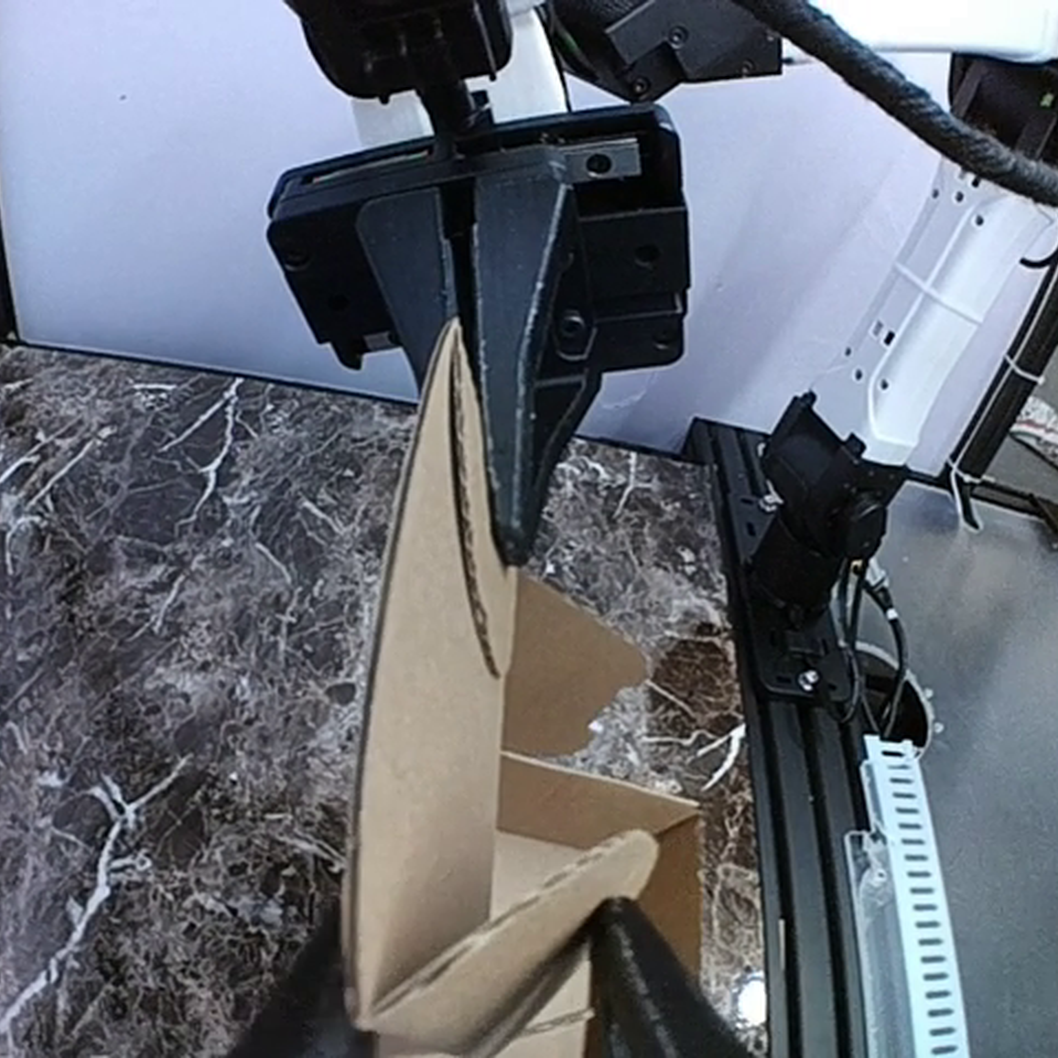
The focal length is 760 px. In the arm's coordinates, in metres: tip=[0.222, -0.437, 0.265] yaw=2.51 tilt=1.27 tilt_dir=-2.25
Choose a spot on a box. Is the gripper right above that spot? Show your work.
Box: pixel (426, 728)
Going straight down, the gripper lands: below the image
Offset right in the image ≈ -0.012 m
Offset up in the image ≈ 0.018 m
Image right, in the arm's axes = (cos(yaw), sin(yaw)) = (cos(2.51), sin(2.51)) = (-0.807, 0.590)
Image up, in the arm's axes = (-sin(yaw), cos(yaw)) = (-0.590, -0.807)
Move = offset right × image right + offset up × image up = -0.012 × (-0.807, 0.590) + 0.018 × (-0.590, -0.807) = (-0.001, -0.022) m
Goal = tip + move = (0.222, -0.437) + (-0.001, -0.022) = (0.221, -0.459) m
Length of the move = √((-0.001)² + (-0.022)²) = 0.022 m
Lined up (within 0.02 m)? 0.022 ≥ 0.02, so no
